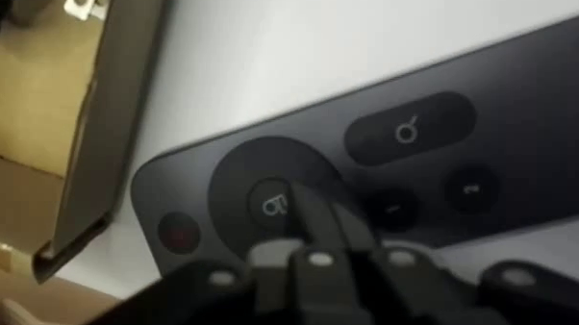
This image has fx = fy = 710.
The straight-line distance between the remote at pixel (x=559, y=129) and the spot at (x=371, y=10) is 0.05 m.
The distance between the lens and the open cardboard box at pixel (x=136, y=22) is 0.18 m.
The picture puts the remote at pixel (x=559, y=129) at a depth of 0.18 m.
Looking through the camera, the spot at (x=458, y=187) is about 0.19 m away.
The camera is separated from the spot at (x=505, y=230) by 0.19 m.
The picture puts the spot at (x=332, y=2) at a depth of 0.19 m.
